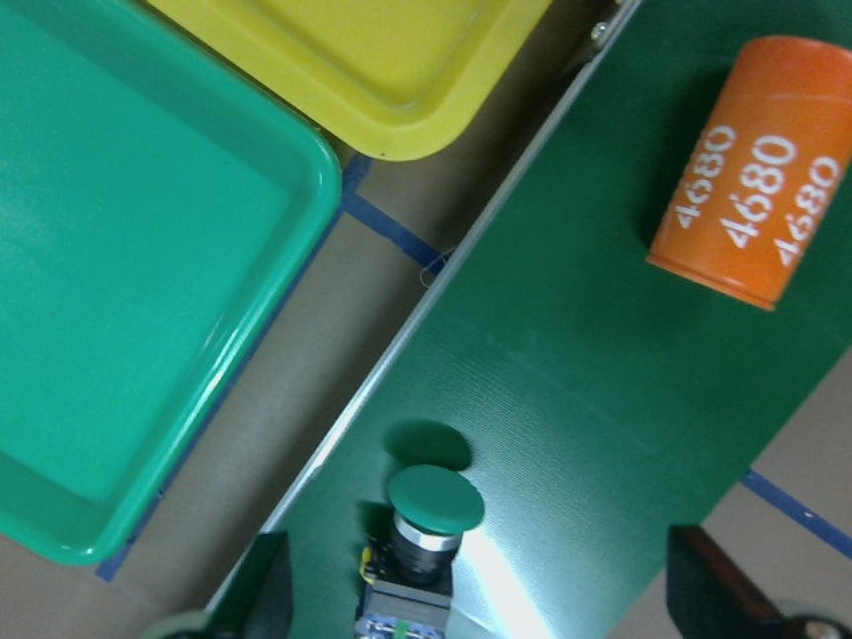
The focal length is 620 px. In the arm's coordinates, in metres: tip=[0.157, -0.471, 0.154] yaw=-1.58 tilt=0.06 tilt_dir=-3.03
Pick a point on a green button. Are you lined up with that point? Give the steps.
Green button: at (430, 495)
Going straight down, the gripper lands at: (456, 421)
Offset right in the picture ≈ -0.011 m
Offset up in the picture ≈ -0.029 m
Picture right, in the arm's axes = (cos(yaw), sin(yaw)) = (cos(-1.58), sin(-1.58)) = (-0.009, -1.000)
Picture up, in the arm's axes = (-sin(yaw), cos(yaw)) = (1.000, -0.009)
Move = offset right * picture right + offset up * picture up = -0.011 * (-0.009, -1.000) + (-0.029) * (1.000, -0.009) = (-0.029, 0.011) m
Goal = tip + move = (0.157, -0.471) + (-0.029, 0.011) = (0.128, -0.460) m
Length of the move = sqrt((-0.029)^2 + 0.011^2) = 0.031 m
Lined up (within 0.02 m)? 0.031 >= 0.02, so no
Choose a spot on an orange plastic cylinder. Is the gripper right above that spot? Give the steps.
Orange plastic cylinder: at (764, 172)
Going straight down, the gripper lands at: (456, 421)
Offset right in the picture ≈ 0.098 m
Offset up in the picture ≈ 0.094 m
Picture right, in the arm's axes = (cos(yaw), sin(yaw)) = (cos(-1.58), sin(-1.58)) = (-0.009, -1.000)
Picture up, in the arm's axes = (-sin(yaw), cos(yaw)) = (1.000, -0.009)
Move = offset right * picture right + offset up * picture up = 0.098 * (-0.009, -1.000) + 0.094 * (1.000, -0.009) = (0.093, -0.099) m
Goal = tip + move = (0.157, -0.471) + (0.093, -0.099) = (0.250, -0.570) m
Length of the move = sqrt(0.093^2 + (-0.099)^2) = 0.136 m
Lined up (within 0.02 m)? 0.136 >= 0.02, so no
